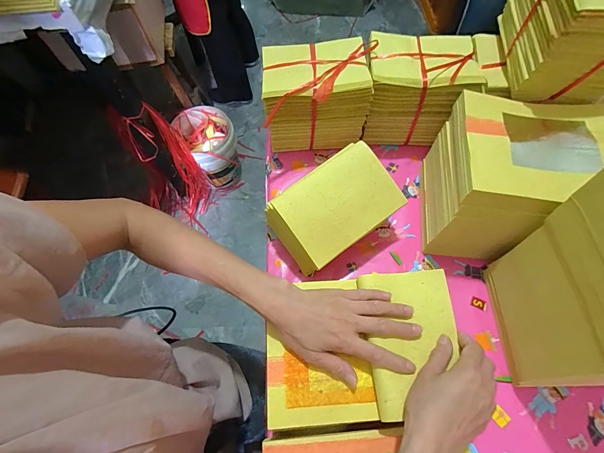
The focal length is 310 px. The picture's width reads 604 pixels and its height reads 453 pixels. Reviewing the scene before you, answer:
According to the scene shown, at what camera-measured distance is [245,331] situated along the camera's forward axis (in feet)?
3.75

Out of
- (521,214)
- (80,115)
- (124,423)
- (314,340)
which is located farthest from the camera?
(80,115)

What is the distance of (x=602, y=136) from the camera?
39.0cm

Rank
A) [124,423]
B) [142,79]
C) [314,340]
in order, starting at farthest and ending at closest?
[142,79] → [314,340] → [124,423]

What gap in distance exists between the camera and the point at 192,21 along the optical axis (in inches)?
48.59

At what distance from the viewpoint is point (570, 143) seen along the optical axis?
38.8 centimetres

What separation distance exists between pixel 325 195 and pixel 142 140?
975 millimetres

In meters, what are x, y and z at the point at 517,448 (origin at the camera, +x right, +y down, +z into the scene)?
(0.266, 0.275, 0.381)

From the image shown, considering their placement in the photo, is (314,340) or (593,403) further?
(593,403)

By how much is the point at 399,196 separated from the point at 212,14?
142.3 cm

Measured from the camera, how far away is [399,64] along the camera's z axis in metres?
0.48

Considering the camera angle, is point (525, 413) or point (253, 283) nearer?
point (253, 283)

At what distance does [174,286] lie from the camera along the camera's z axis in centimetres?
122.4

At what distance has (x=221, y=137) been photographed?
1.24 meters

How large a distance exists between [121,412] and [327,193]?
0.32 meters

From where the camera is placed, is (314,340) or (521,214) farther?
(521,214)

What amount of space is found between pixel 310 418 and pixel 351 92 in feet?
1.41

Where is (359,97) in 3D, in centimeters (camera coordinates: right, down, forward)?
(8.7, -19.3, 46.2)

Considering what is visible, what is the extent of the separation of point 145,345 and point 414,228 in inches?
16.33

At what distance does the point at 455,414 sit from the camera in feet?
0.94

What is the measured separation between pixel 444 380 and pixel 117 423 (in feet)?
0.94

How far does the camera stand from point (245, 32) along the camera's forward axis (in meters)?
1.47

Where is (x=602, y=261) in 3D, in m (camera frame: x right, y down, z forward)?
(0.283, 0.033, 0.290)
